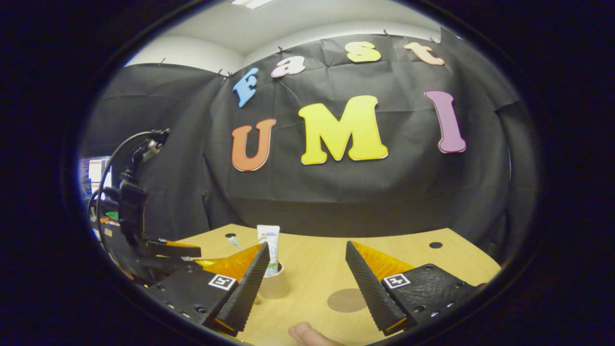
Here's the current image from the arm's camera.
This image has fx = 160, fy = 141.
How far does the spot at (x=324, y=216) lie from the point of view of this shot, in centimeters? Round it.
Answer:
59
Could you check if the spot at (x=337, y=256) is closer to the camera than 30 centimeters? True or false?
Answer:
False
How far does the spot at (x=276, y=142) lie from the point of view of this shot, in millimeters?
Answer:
724
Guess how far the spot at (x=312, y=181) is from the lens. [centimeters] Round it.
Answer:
62
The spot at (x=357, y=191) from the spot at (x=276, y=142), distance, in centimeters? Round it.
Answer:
46
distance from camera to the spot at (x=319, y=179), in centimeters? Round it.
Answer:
61
